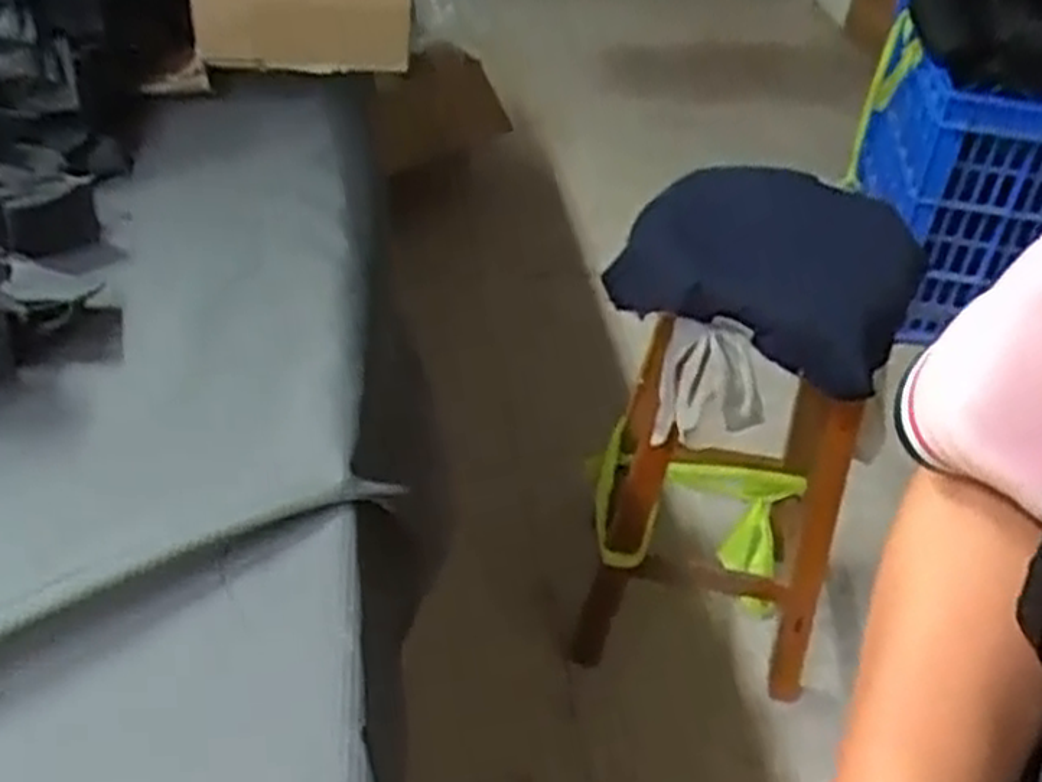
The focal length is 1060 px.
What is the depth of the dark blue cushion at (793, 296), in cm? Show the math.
Endpoints: (641, 211), (904, 320)
Actual span ≈ 27.3 cm
Span in the image = √((904 - 641)² + (320 - 211)²) = 285 px
Distance from the camera = focal length · actual span / span in the image = 1060 · 27.3 / 285 = 101.5 cm
